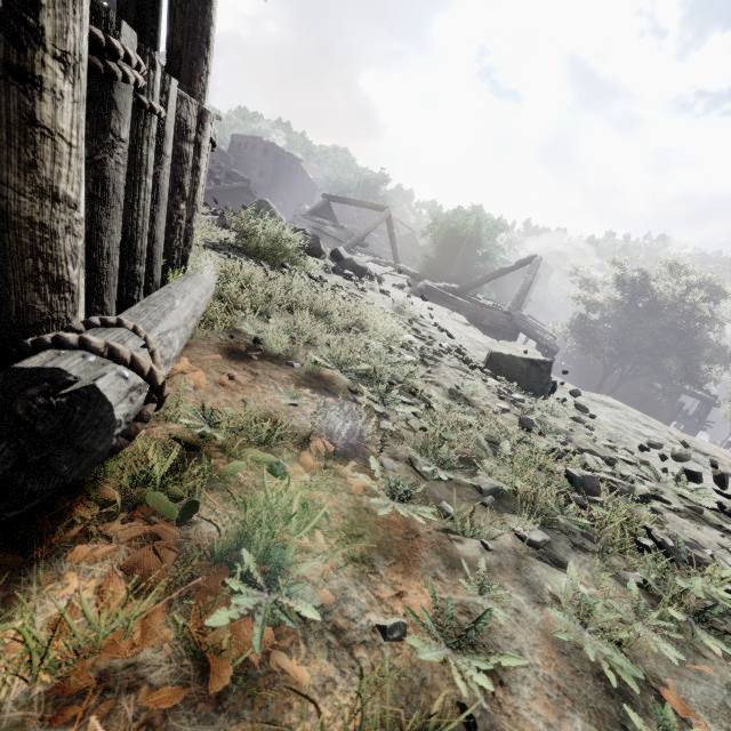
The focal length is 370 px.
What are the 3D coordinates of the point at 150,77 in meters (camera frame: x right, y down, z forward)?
(-0.77, -1.03, 1.30)

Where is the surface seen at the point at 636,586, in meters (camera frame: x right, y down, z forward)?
(0.87, 0.71, 1.17)

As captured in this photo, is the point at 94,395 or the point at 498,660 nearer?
the point at 94,395

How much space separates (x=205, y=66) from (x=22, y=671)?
3661 millimetres

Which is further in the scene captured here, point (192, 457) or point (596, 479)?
point (596, 479)

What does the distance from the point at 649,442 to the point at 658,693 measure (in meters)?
2.73

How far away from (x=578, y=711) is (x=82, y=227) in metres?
1.70

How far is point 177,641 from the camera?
0.68m

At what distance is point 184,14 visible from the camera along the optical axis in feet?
8.61

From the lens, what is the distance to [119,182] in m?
1.19

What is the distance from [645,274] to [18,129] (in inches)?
1227

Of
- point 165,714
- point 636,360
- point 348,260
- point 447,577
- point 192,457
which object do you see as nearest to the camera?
point 165,714

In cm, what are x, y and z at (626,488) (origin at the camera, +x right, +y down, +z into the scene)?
(126, 59, 176)

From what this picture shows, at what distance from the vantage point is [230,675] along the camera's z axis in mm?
629

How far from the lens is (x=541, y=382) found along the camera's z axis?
3650 mm

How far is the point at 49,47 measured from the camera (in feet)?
2.57

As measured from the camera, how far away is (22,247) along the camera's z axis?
866 mm

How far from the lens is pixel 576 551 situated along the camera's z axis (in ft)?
4.38

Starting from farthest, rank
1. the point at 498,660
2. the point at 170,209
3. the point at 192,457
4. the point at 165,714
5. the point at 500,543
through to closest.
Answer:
the point at 170,209
the point at 500,543
the point at 192,457
the point at 498,660
the point at 165,714

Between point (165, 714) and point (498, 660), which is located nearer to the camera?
point (165, 714)

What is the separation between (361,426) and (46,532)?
1061 mm

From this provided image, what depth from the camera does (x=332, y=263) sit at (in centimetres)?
711

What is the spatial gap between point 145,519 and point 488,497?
1150 mm
